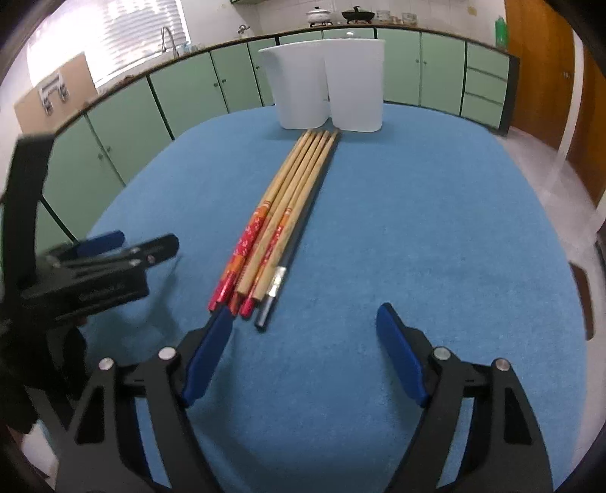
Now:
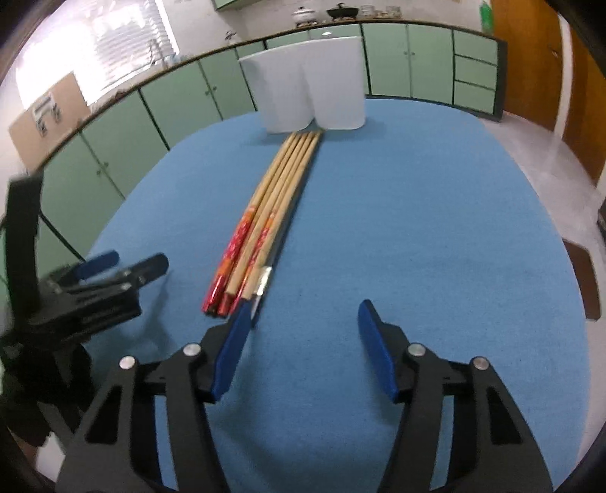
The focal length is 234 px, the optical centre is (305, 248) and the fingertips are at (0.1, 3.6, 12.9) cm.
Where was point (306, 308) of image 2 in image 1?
[322, 313]
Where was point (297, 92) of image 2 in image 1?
[315, 89]
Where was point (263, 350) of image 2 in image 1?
[276, 356]
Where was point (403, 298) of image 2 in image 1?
[420, 306]
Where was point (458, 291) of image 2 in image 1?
[473, 302]
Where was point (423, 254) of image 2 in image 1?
[440, 263]
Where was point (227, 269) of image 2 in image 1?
[238, 266]
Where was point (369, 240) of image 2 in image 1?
[388, 246]
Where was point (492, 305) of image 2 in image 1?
[505, 318]
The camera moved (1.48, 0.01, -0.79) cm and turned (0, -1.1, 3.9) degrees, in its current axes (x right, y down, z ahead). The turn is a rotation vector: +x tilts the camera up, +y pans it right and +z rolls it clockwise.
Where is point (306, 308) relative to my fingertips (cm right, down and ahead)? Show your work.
Same point in image 1: (322, 313)
Lens distortion: small
With the camera's turn undone = (322, 313) rotated by (0, 1.1, -3.9) degrees = (331, 312)
Disparity in x = 331 − 306 = 25 px
Pixels from centre = 331 − 305 = 26 px
Depth = (focal length × move right − pixels from centre × move ahead) ÷ disparity = (234 × 1.48 − 26 × (-0.79)) ÷ 25 = (346.32 − (-20.54)) ÷ 25 = 366.86 ÷ 25 = 14.7 cm
Right of the camera = (x − centre x) × depth ÷ focal length = (306 − 305) × 14.7 ÷ 234 = 0.1 cm
Down from the camera = (y − centre y) × depth ÷ focal length = (308 − 248) × 14.7 ÷ 234 = 3.8 cm
From the fingertips = (right, down, depth) − fingertips = (0.1, 3.8, 14.7) − (0.1, 3.6, 12.9) = (0.0, 0.2, 1.8) cm
Between the fingers? no
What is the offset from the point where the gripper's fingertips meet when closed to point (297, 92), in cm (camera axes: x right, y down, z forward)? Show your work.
Same point in image 1: (315, 89)
Lens distortion: too large to triangulate
Depth by eye ≈ 24.9 cm
Right of the camera ≈ -1.0 cm
Down from the camera ≈ -20.0 cm
From the fingertips = (right, down, depth) − fingertips = (-1.0, -20.0, 24.9) − (0.1, 3.6, 12.9) = (-1.1, -23.6, 12.0) cm
Between the fingers? no
